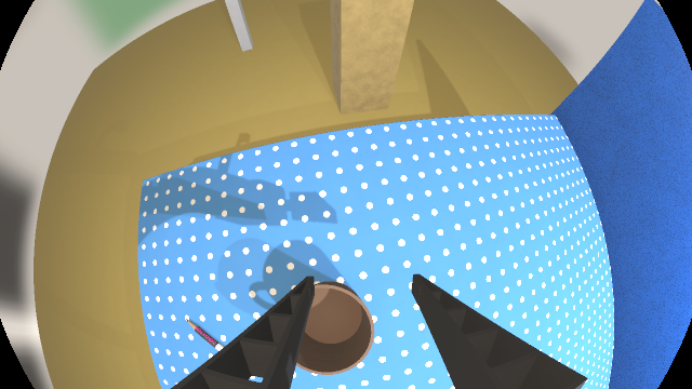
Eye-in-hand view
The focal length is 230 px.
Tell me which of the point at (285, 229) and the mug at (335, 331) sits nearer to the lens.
the mug at (335, 331)

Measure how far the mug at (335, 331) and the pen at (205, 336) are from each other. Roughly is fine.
around 191 millimeters

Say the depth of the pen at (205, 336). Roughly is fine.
around 241 millimeters

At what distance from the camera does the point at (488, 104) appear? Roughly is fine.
around 1609 millimeters

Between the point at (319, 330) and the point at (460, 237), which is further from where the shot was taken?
the point at (460, 237)

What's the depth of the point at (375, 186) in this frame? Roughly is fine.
around 335 millimeters

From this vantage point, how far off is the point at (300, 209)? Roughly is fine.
around 321 millimeters

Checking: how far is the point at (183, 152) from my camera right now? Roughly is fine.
around 1390 millimeters

